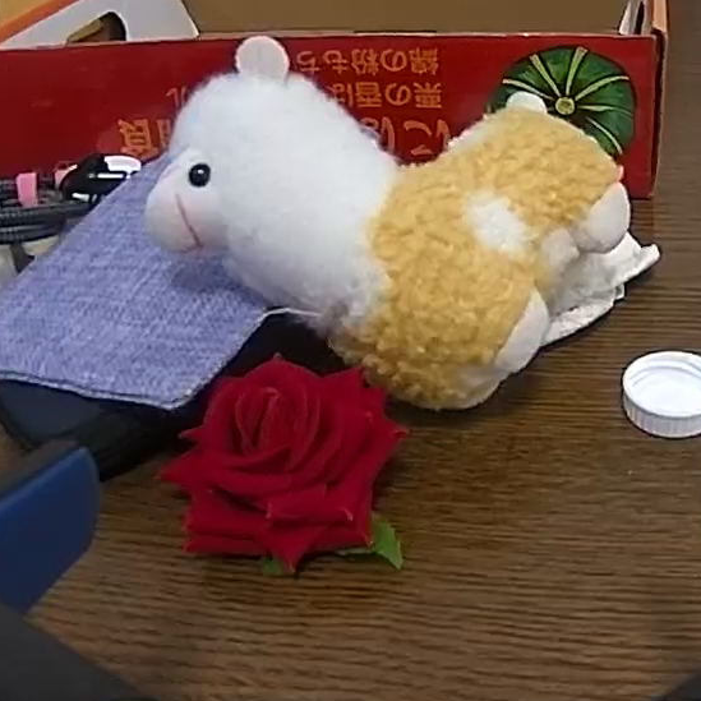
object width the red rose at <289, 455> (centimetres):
4.6
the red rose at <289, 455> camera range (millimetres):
220
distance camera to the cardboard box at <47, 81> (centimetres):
41.4
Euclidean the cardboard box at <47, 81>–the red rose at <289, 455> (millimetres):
269
